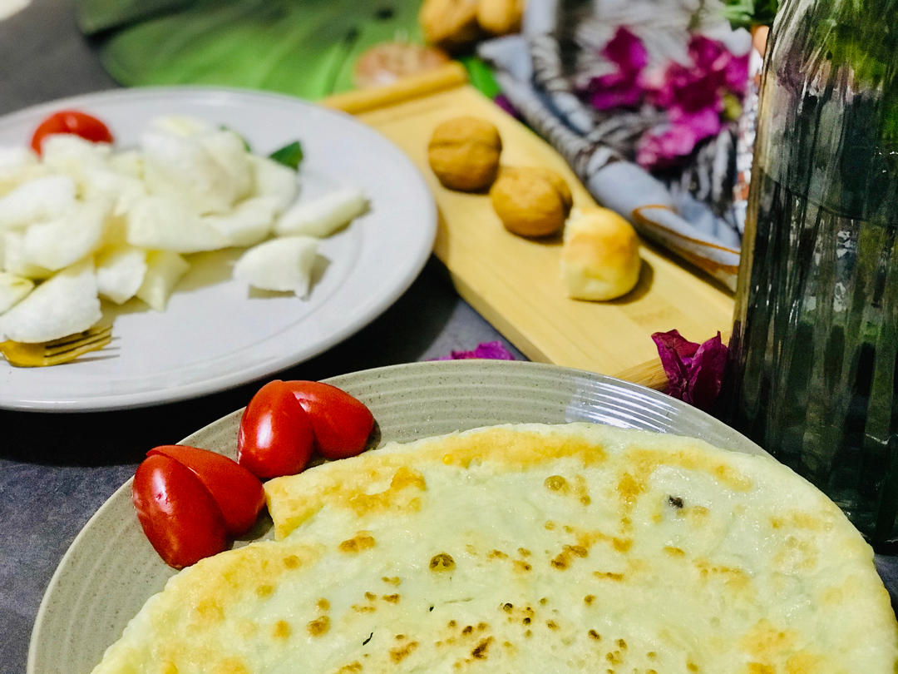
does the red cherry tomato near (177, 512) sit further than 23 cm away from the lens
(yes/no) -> Yes.
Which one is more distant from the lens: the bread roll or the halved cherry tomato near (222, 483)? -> The bread roll.
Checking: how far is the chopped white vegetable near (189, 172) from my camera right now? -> 53.0 cm.
